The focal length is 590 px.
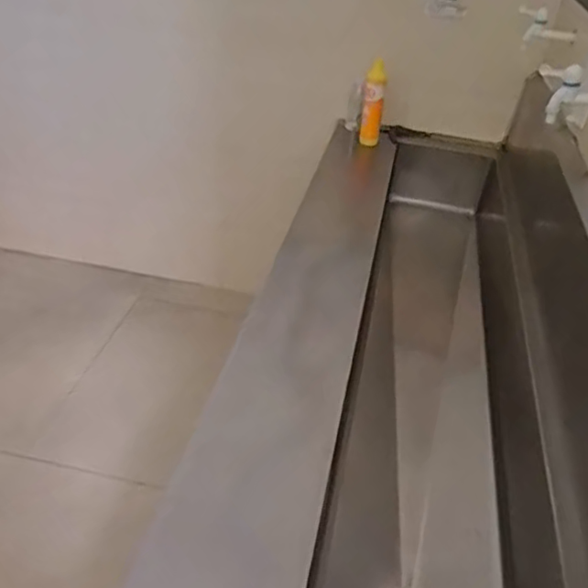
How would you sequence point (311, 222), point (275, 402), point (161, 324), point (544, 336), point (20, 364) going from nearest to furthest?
point (275, 402) → point (544, 336) → point (311, 222) → point (20, 364) → point (161, 324)

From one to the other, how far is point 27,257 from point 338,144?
4.313 ft

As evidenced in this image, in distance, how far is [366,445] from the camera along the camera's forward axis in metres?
1.107

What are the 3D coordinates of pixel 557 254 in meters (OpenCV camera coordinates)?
(0.509, -0.077, 1.143)

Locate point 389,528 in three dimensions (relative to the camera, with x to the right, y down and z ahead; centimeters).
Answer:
(16.0, 39.3, 98.9)

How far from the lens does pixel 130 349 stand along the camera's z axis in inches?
80.67

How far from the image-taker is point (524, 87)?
161.0 centimetres

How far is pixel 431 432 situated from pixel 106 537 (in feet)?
2.849

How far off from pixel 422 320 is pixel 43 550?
1.115 metres

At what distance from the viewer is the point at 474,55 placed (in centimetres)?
161.0

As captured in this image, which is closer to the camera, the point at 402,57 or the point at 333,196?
the point at 333,196

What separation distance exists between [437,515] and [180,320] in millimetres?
1376

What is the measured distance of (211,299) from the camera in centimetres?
227.5

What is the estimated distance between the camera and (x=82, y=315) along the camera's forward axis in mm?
2115

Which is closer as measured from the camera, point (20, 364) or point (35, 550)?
point (35, 550)

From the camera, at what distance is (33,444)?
1.747m

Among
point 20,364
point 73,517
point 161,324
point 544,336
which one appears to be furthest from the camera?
point 161,324

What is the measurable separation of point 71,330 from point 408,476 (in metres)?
1.408

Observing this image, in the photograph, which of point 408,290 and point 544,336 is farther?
point 408,290

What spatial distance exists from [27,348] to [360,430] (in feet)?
4.323

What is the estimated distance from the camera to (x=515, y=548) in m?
0.939

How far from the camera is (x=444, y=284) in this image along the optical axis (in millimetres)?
1609

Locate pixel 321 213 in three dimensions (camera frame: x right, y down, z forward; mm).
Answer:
(66, -190, 1403)
